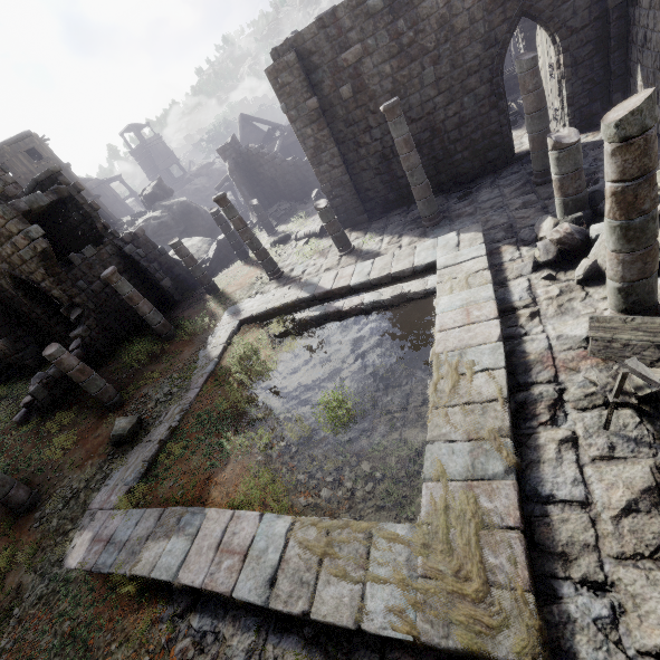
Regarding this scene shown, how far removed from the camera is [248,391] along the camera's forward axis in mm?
10286

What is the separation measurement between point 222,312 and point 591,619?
13.8m

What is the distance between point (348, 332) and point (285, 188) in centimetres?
1921

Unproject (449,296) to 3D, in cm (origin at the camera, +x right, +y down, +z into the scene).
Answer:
(273, -75, 817)

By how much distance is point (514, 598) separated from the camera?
12.0 ft

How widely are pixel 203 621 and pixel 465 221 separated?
1172 cm

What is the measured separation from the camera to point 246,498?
23.3ft

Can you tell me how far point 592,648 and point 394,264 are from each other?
29.5ft

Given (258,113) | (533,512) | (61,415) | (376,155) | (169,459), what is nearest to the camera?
(533,512)

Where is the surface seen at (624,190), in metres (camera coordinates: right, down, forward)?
(3.70, -1.75, 4.51)

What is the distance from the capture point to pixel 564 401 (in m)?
5.35

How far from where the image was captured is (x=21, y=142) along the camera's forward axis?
91.5ft

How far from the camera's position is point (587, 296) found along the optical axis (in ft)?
21.8

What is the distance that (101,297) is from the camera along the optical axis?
15050mm

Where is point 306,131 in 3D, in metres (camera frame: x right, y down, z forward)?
(-0.89, -7.58, 13.90)

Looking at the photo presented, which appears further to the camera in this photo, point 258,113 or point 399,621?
point 258,113

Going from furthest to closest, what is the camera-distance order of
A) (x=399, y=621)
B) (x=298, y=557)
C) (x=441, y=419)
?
(x=441, y=419), (x=298, y=557), (x=399, y=621)

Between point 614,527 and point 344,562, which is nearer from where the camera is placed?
point 614,527

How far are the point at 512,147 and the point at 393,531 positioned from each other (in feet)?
45.2

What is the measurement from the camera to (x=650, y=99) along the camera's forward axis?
3.96 metres

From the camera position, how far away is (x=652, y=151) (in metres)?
4.23

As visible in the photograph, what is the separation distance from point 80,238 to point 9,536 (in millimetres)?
12555

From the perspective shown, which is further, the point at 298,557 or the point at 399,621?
the point at 298,557
